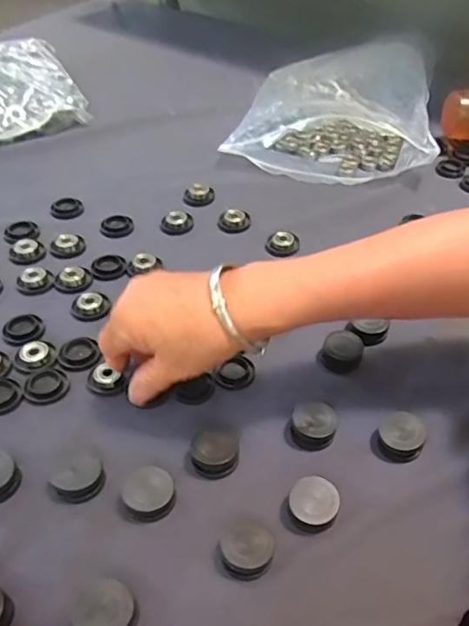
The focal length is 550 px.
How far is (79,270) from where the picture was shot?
1.746 ft

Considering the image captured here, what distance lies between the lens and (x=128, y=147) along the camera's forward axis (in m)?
0.693

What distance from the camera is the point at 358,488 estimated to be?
0.356 m

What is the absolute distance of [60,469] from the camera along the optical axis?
369mm

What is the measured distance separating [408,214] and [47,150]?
42.3 cm

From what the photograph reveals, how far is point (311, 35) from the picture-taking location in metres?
0.996

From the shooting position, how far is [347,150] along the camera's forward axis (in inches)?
27.07

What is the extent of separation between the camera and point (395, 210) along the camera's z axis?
595 mm

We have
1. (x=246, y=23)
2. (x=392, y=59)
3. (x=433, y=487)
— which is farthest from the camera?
(x=246, y=23)

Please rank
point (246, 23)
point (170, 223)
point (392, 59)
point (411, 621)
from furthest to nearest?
point (246, 23), point (392, 59), point (170, 223), point (411, 621)

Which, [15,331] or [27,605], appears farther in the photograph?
[15,331]

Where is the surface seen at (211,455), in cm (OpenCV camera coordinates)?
(-1.5, 9.9, 36.8)

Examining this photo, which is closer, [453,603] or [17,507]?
[453,603]

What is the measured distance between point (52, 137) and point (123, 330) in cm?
44.9

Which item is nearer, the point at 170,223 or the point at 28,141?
the point at 170,223

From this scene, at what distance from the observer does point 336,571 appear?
31.3 cm

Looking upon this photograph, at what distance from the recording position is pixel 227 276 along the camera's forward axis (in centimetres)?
34.9

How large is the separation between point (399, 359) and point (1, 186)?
1.560ft

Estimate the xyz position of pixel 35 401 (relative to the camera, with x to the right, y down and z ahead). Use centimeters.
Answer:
(-14.8, 7.1, 42.9)

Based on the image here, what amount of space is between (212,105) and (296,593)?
687mm

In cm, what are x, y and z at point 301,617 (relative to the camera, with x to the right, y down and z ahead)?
(3.8, 17.4, 28.9)

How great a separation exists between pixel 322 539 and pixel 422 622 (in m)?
0.076

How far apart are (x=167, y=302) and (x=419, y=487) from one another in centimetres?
20.9
